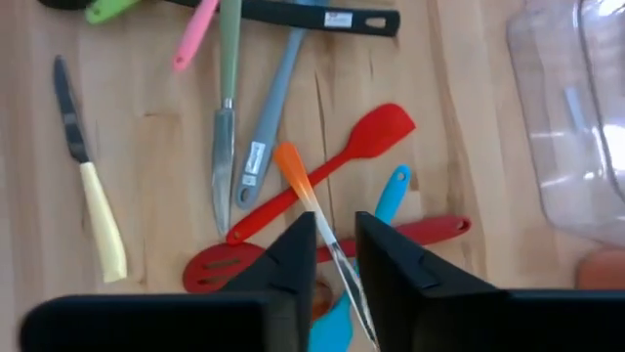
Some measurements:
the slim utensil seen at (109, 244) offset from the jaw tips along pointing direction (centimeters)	15
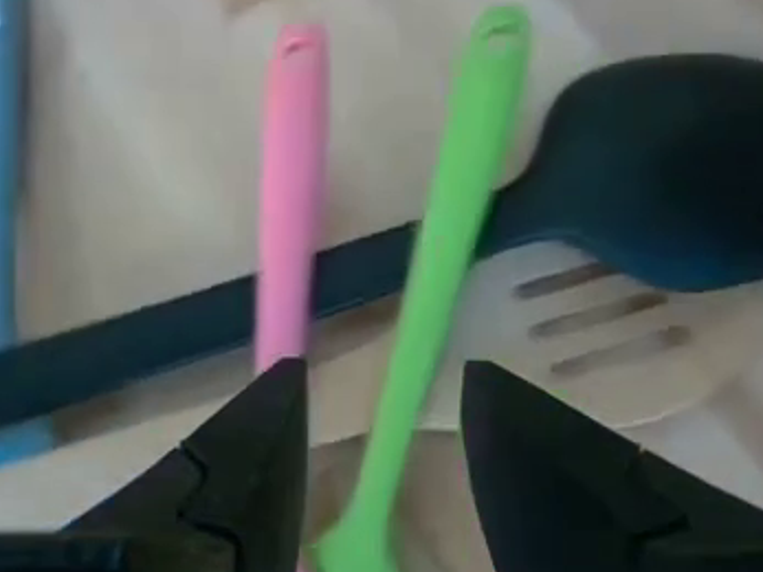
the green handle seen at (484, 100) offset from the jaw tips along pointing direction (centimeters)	9
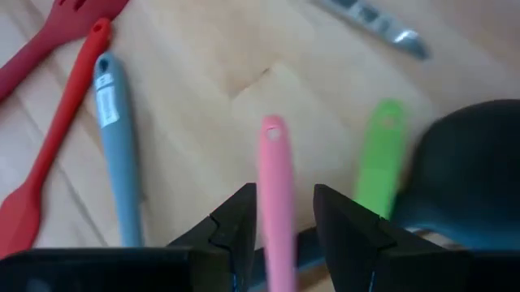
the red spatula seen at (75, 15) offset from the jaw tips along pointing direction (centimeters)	14
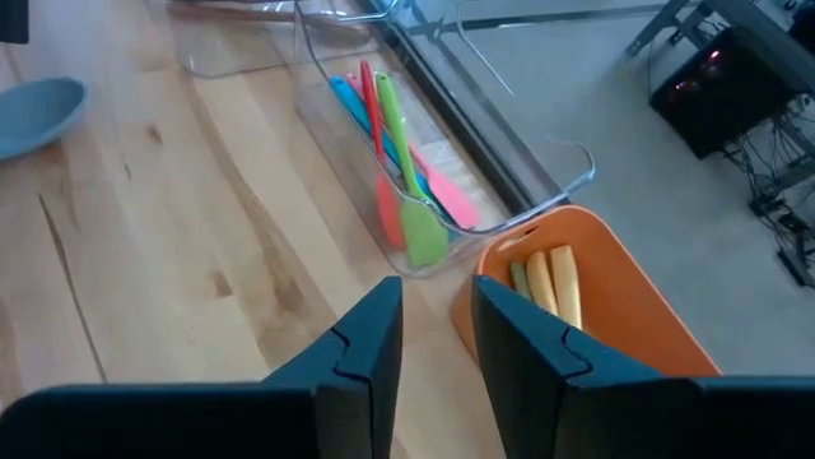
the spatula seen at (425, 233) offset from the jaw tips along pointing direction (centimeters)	24
